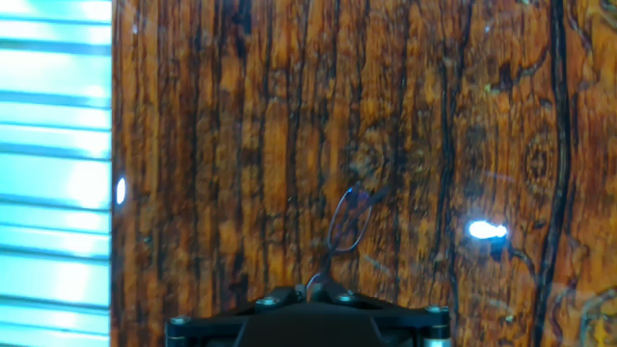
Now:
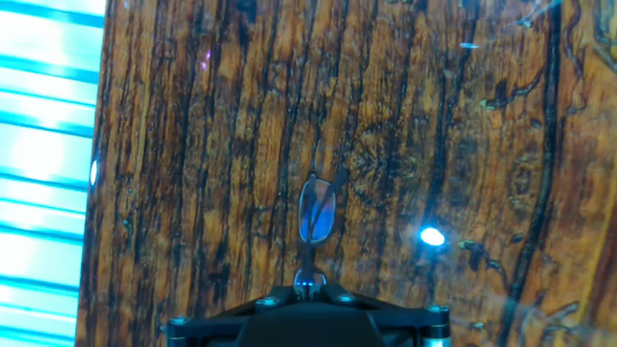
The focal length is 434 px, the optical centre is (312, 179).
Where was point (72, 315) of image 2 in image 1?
[106, 334]
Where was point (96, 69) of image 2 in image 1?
[109, 96]
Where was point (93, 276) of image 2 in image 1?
[120, 294]
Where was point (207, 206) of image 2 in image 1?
[221, 218]
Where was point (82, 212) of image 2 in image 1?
[107, 234]
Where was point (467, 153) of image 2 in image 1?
[475, 141]
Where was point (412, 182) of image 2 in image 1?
[421, 176]
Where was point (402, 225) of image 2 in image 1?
[416, 220]
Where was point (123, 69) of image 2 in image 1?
[133, 93]
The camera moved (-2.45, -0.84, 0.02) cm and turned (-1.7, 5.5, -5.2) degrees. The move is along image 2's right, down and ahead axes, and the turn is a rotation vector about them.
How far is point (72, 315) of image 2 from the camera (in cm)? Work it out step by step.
In image 1: (106, 334)
Lens distortion: small
With the camera's turn undone = (106, 334) rotated by (1.7, -5.5, 5.2) degrees = (41, 306)
Disparity in x = 41 - 72 = -31 px
Pixels from centre = 41 - 312 = -271 px
Depth = (focal length × move right - pixels from centre × move ahead) / disparity = (434 × (-2.45) - (-271) × 0.02) / (-31) = (-1063.3 - (-5.42)) / (-31) = -1057.88 / (-31) = 34.1 cm
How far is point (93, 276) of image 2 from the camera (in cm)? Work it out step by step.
In image 1: (120, 294)
Lens distortion: small
With the camera's turn undone = (120, 294) rotated by (1.7, -5.5, 5.2) degrees = (60, 265)
Disparity in x = 60 - 93 = -33 px
Pixels from centre = 60 - 312 = -252 px
Depth = (focal length × move right - pixels from centre × move ahead) / disparity = (434 × (-2.45) - (-252) × 0.02) / (-33) = (-1063.3 - (-5.04)) / (-33) = -1058.26 / (-33) = 32.1 cm
